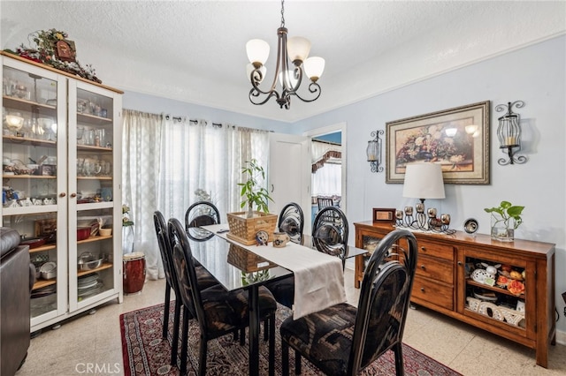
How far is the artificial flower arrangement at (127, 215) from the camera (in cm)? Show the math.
Endpoints: (124, 204), (126, 226)
Actual size ≈ 25.7 cm
Size in pixels = √((126 - 124)² + (226 - 204)²) = 22 px
Focal length ≈ 250 px
Distance = focal length · actual size / size in pixels = 250 · 25.7 / 22 = 292.0 cm
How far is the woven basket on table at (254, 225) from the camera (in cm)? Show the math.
Endpoints: (228, 225), (276, 225)
Actual size ≈ 35.2 cm
Size in pixels = 276 - 228 = 48 px
Distance = focal length · actual size / size in pixels = 250 · 35.2 / 48 = 183.3 cm
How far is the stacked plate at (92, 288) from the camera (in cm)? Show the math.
Endpoints: (98, 273), (78, 299)
Actual size ≈ 30.5 cm
Size in pixels = √((98 - 78)² + (299 - 273)²) = 33 px
Distance = focal length · actual size / size in pixels = 250 · 30.5 / 33 = 231.1 cm
